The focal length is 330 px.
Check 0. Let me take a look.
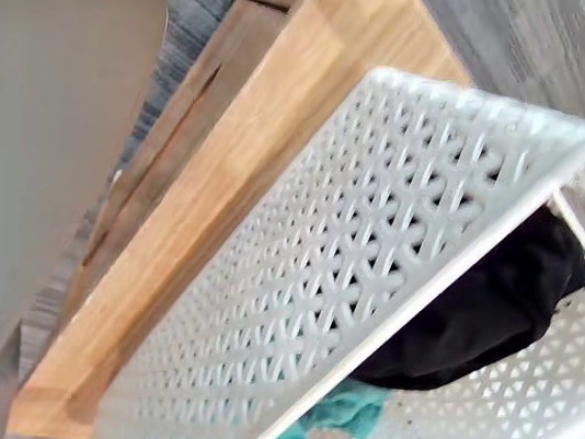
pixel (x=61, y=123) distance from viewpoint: 87 millimetres
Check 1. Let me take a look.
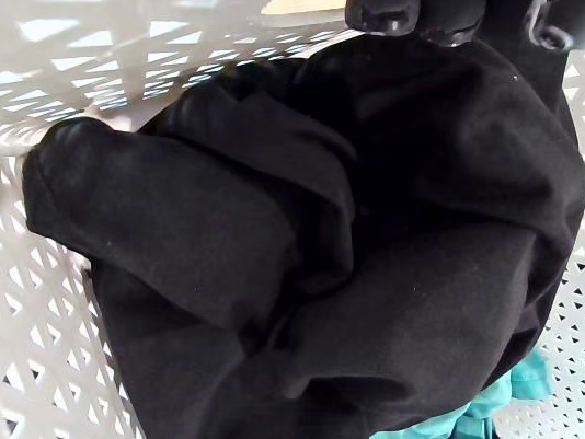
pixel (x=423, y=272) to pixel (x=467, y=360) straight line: 28 millimetres
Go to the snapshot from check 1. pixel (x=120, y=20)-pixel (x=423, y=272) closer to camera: pixel (x=120, y=20)
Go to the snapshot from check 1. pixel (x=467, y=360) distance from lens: 91 millimetres
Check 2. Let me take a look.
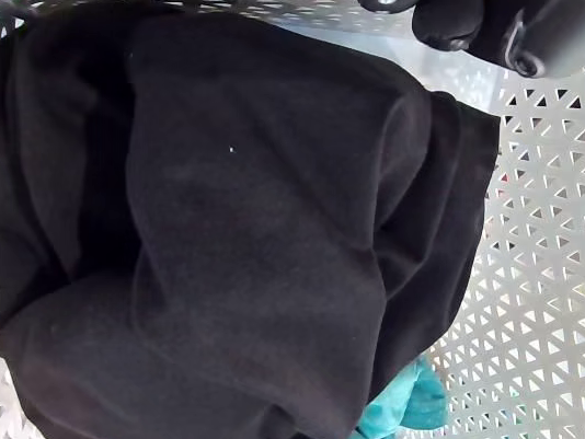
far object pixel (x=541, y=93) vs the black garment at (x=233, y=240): pixel (x=541, y=93)
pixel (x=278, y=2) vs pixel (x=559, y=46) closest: pixel (x=559, y=46)
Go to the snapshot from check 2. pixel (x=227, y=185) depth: 78 millimetres
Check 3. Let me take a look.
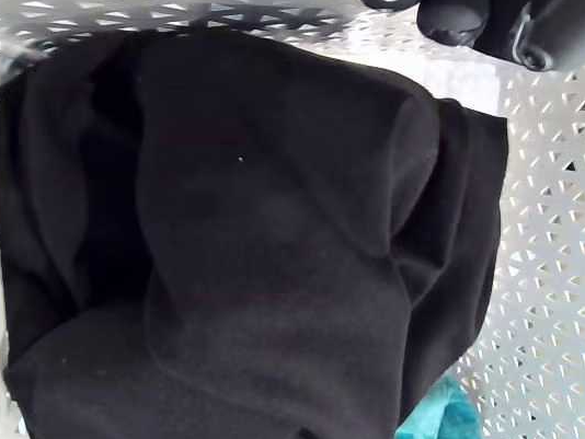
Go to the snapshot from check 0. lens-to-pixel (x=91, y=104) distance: 90 millimetres
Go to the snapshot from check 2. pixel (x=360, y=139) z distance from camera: 78 millimetres
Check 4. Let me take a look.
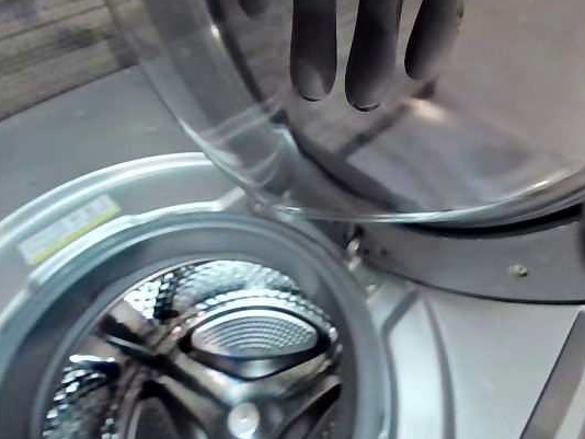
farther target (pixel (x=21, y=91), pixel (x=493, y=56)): pixel (x=21, y=91)
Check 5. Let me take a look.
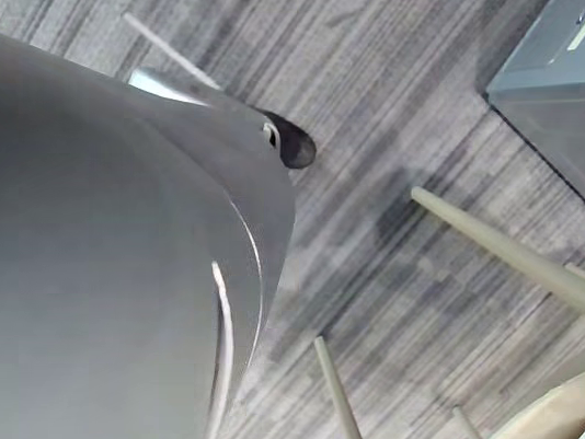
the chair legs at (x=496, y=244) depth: 388 millimetres
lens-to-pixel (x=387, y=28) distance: 557 millimetres
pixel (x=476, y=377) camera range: 734 millimetres
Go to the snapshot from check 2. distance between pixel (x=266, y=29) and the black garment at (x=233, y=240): 54 millimetres
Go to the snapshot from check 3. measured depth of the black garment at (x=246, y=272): 77 millimetres
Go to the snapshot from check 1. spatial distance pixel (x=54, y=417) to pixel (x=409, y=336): 93 millimetres
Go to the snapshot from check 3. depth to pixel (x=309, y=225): 80 millimetres
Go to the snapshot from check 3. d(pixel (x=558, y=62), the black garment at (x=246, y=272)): 86 millimetres
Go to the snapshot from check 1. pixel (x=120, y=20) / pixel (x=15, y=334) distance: 77 millimetres
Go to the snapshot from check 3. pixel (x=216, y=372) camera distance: 80 millimetres
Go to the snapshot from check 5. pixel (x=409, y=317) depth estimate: 698 millimetres
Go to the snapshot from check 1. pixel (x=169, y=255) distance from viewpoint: 95 millimetres
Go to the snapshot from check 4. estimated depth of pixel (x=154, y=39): 117 millimetres
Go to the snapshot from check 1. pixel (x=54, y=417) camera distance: 87 millimetres
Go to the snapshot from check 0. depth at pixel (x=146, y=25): 96 millimetres
